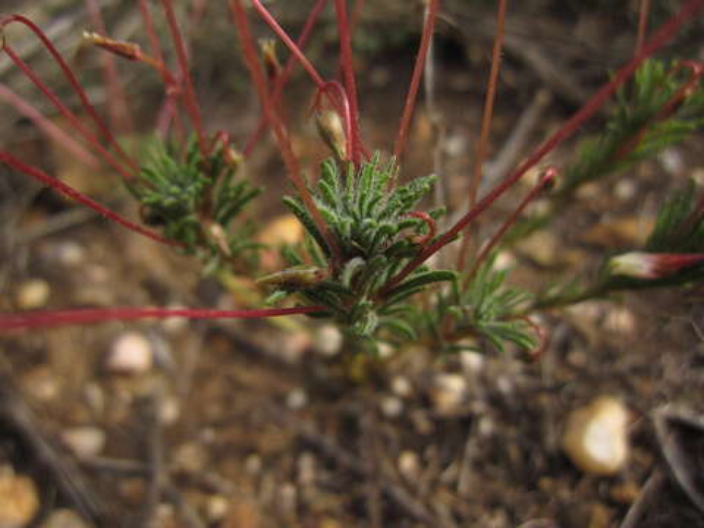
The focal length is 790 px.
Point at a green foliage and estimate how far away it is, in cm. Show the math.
Location: (361, 248)
Edges: (351, 332), (374, 154)
Size in the image = sqrt((374 - 351)^2 + (332 - 154)^2) = 179 px
True size ≈ 2.0 cm
Distance = focal length * true size / size in the image = 790 * 2.0 / 179 = 8.8 cm
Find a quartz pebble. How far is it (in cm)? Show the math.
Location: (597, 436)
Edges: (591, 473), (605, 396)
Size in the image = sqrt((605 - 591)^2 + (473 - 396)^2) = 78 px
True size ≈ 1.2 cm
Distance = focal length * true size / size in the image = 790 * 1.2 / 78 = 12.2 cm
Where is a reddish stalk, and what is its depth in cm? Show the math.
Location: (511, 222)
Edges: (462, 286), (555, 167)
Size in the image = sqrt((555 - 462)^2 + (286 - 167)^2) = 151 px
True size ≈ 1.8 cm
Distance = focal length * true size / size in the image = 790 * 1.8 / 151 = 9.4 cm
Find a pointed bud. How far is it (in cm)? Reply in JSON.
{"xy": [115, 46], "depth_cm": 9.8}
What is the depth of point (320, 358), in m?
0.147
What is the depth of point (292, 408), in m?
0.143
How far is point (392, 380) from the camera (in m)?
0.141
